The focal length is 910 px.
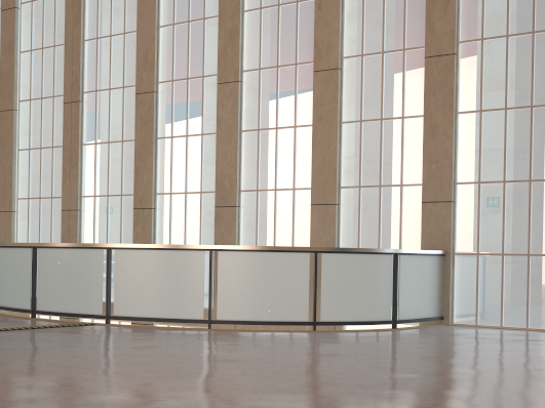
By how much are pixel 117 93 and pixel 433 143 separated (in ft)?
37.0

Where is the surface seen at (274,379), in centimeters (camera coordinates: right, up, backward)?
(3, -221, -1128)

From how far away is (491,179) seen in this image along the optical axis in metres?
21.1

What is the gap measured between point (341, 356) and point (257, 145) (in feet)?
39.2

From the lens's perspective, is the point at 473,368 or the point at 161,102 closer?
the point at 473,368

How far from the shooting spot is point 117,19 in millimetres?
28950

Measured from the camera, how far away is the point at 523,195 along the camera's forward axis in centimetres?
2056

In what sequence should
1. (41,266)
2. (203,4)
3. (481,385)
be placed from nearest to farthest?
(481,385)
(41,266)
(203,4)

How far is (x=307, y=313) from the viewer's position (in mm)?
18801

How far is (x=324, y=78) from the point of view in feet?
78.4

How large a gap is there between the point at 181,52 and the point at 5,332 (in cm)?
1230

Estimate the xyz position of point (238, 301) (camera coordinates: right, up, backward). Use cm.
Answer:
(-70, -204, -1877)

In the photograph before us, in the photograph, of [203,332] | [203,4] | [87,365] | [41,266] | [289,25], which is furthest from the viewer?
[203,4]

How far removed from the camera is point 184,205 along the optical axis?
26.8m

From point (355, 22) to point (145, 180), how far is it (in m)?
8.23

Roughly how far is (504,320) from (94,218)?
14021mm

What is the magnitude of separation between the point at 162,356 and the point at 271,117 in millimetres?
12363

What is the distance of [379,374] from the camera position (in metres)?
12.0

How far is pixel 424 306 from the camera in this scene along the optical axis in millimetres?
20671

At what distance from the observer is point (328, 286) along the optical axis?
18946mm

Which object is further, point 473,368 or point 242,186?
point 242,186

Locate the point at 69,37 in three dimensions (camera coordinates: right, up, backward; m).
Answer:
(-6.59, 5.39, -30.07)

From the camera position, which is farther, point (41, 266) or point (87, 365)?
point (41, 266)
